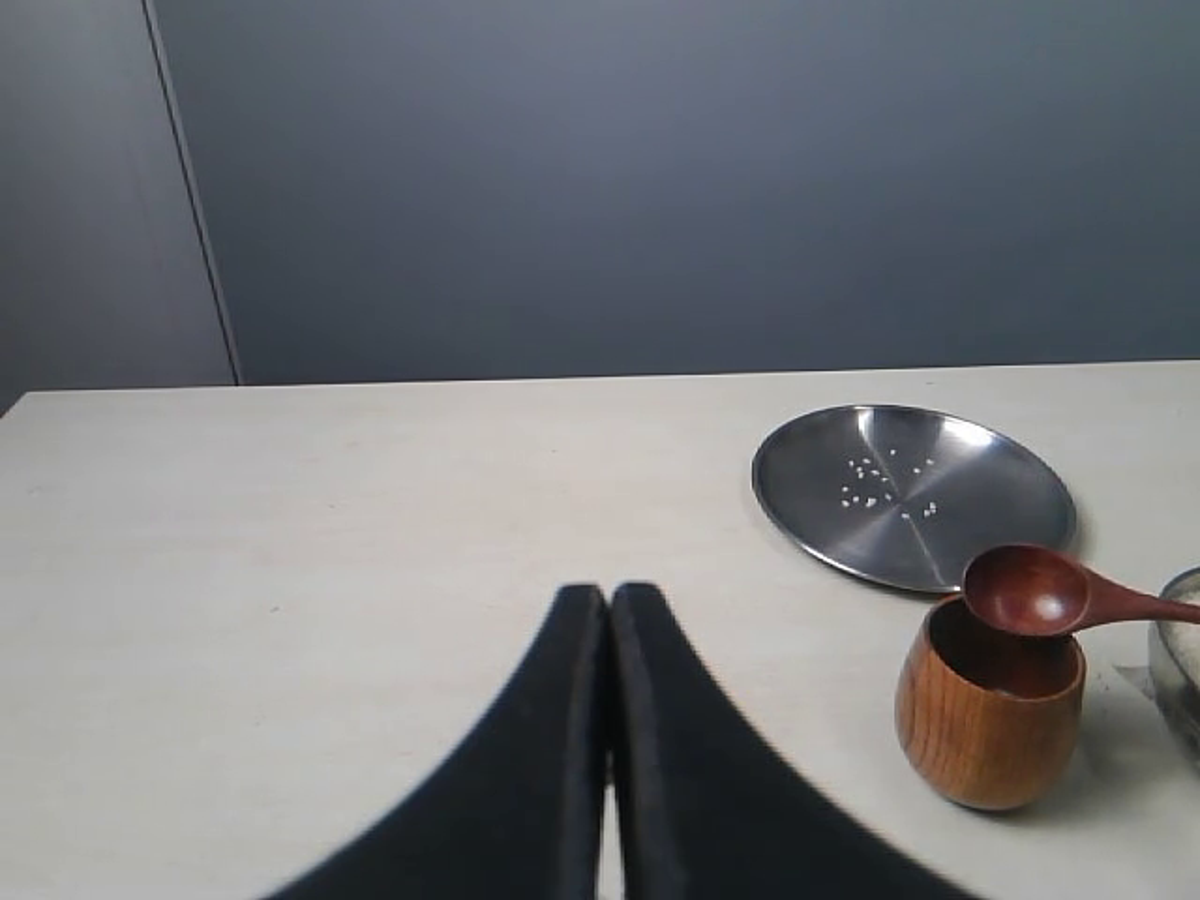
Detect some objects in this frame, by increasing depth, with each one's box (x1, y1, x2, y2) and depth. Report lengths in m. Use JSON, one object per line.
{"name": "brown wooden cup", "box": [894, 594, 1086, 810], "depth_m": 0.381}
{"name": "red ladle", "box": [962, 546, 1200, 638], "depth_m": 0.422}
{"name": "glass bowl", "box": [1149, 568, 1200, 769], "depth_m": 0.461}
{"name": "dark metal plate", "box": [752, 405, 1076, 592], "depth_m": 0.622}

